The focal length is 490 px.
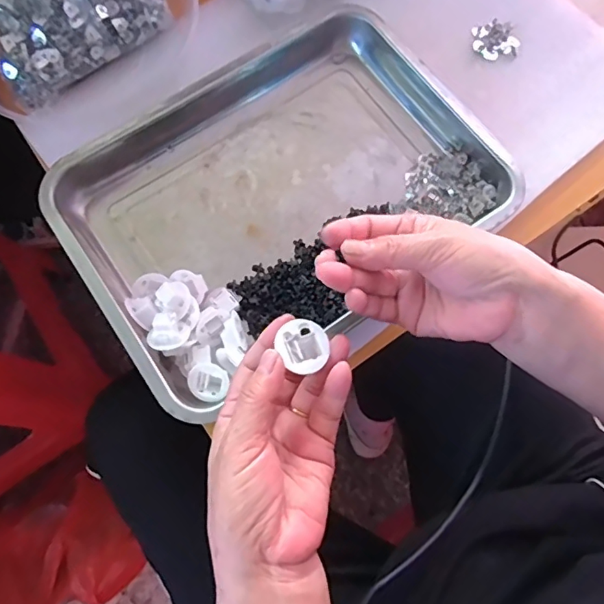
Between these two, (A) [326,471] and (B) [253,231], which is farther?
(B) [253,231]

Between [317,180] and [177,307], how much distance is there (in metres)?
0.184

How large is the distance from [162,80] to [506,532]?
52.2cm

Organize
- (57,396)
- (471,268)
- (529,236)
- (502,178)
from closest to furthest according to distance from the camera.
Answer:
(471,268), (502,178), (529,236), (57,396)

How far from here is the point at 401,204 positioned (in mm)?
465

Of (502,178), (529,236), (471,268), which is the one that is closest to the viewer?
(471,268)

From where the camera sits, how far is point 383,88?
1.650 ft

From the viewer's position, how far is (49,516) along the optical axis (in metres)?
0.800

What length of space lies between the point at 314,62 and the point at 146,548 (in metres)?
0.493

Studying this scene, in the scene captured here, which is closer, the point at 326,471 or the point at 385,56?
the point at 326,471

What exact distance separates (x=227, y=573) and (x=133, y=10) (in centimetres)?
50.6

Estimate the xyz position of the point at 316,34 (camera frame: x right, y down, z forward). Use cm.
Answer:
(1.4, -27.1, 49.1)

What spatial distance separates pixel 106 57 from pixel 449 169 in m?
0.366

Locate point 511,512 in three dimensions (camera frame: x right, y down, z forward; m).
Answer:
(0.168, 0.169, 0.394)

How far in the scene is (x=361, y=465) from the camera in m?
0.928

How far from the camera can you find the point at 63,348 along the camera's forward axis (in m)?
0.815

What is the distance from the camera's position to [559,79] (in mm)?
510

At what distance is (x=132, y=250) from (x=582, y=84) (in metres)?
0.485

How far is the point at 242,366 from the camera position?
0.317 metres

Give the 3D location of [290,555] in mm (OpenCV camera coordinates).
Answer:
(-7, 140, 268)

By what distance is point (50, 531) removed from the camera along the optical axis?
31.63 inches

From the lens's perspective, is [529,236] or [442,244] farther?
[529,236]

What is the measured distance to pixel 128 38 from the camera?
495mm
